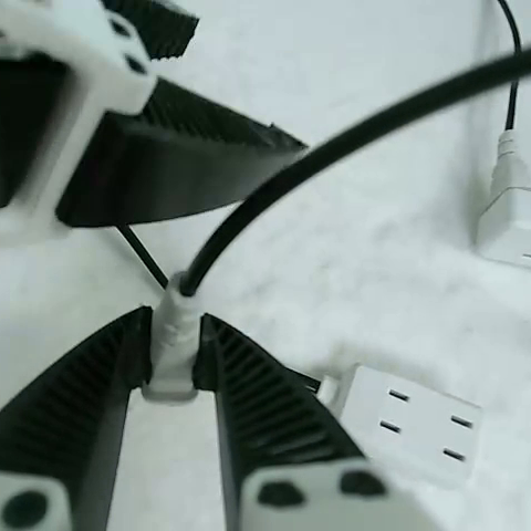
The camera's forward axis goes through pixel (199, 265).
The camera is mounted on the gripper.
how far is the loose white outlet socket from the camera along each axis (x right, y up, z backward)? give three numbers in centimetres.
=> (7.9, -5.8, -18.2)
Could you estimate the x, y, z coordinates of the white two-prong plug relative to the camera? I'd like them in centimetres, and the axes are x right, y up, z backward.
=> (-0.7, -2.4, -12.5)
